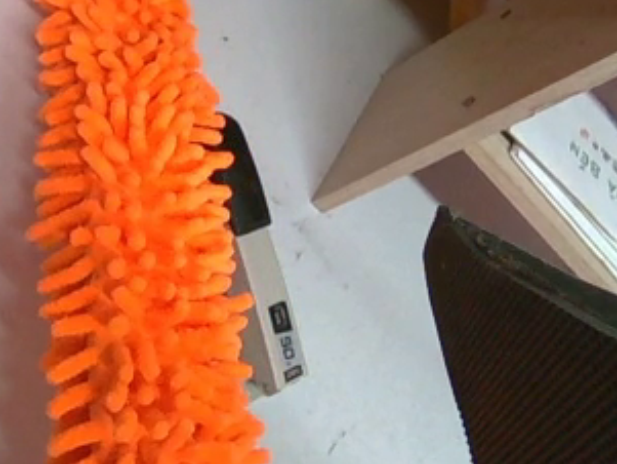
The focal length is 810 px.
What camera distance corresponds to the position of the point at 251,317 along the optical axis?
41.6 cm

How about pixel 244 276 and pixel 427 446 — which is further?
pixel 427 446

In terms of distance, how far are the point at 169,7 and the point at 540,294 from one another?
1.124 ft

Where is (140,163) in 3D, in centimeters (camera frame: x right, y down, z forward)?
(-7.2, -2.9, 33.9)

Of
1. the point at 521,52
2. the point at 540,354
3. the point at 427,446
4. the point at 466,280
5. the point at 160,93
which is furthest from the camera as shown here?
the point at 427,446

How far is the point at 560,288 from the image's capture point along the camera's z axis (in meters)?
0.112

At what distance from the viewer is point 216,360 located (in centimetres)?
32.7

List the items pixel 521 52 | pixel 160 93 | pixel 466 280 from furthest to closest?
pixel 521 52
pixel 160 93
pixel 466 280

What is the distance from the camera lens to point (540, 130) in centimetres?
45.6

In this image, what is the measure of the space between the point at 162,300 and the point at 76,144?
8.3 centimetres

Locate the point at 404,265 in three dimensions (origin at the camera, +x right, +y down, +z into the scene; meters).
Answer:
(0.062, 0.021, 0.560)

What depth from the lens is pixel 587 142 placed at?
48.1cm

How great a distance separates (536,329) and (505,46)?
398mm

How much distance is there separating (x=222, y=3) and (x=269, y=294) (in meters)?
0.213

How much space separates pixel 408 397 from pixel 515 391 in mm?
415

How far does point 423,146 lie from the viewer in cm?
45.8

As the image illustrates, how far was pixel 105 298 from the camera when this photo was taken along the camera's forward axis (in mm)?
302

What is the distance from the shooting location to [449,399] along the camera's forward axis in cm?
54.9

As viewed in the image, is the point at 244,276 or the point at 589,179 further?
the point at 589,179

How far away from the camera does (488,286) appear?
4.97 inches

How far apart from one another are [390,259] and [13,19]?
0.287 m

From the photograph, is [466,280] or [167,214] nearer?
[466,280]

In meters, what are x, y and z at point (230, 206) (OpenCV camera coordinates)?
(-0.039, -0.013, 0.403)
